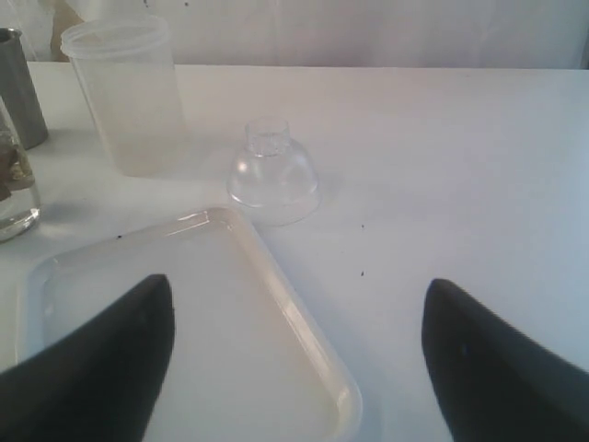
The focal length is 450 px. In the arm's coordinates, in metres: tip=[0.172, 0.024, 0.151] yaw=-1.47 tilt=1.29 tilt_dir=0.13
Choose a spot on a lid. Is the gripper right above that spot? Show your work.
Lid: pixel (272, 174)
Spot straight below the gripper: below the image
Offset right in the image ≈ -0.029 m
Offset up in the image ≈ 0.258 m
Image right, in the arm's axes = (cos(yaw), sin(yaw)) = (cos(-1.47), sin(-1.47)) = (0.101, -0.995)
Image up, in the arm's axes = (-sin(yaw), cos(yaw)) = (0.995, 0.101)
Move = offset right * image right + offset up * image up = -0.029 * (0.101, -0.995) + 0.258 * (0.995, 0.101) = (0.254, 0.055) m
New position = tip + move = (0.172, 0.024) + (0.254, 0.055) = (0.426, 0.079) m
Length of the move = sqrt(0.254^2 + 0.055^2) = 0.260 m
Lined up (within 0.02 m)? 0.260 >= 0.02, so no
